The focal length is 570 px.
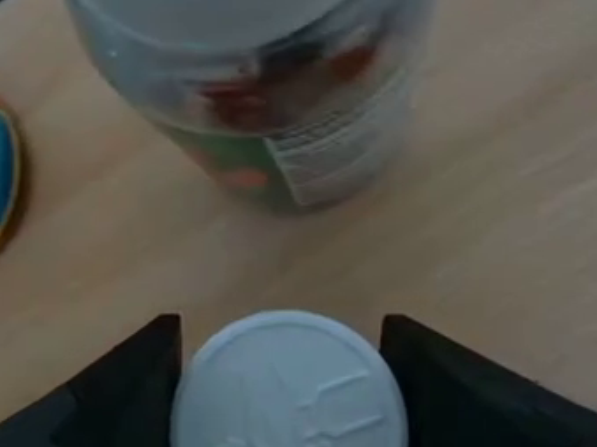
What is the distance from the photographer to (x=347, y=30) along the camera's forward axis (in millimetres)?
76

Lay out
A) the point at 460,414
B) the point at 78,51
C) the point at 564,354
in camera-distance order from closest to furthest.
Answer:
the point at 460,414
the point at 564,354
the point at 78,51

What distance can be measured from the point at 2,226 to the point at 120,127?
0.049 metres

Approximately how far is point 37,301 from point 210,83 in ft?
0.421

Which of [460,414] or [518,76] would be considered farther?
[518,76]

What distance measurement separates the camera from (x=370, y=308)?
16.5 centimetres

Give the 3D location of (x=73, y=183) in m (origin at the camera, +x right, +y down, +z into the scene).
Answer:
(-0.073, -0.013, 0.180)

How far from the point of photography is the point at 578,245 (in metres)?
0.162

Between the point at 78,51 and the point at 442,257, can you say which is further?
the point at 78,51

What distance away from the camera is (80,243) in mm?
177

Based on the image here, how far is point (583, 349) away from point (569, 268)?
0.071ft

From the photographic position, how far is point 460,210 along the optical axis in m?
0.166

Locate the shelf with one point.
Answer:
(585,155)

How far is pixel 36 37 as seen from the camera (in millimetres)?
190

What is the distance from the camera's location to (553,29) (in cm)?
17.1

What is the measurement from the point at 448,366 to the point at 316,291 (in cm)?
8.5

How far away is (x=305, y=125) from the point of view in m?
0.092

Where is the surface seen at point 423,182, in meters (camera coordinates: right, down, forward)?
(0.035, -0.012, 0.168)
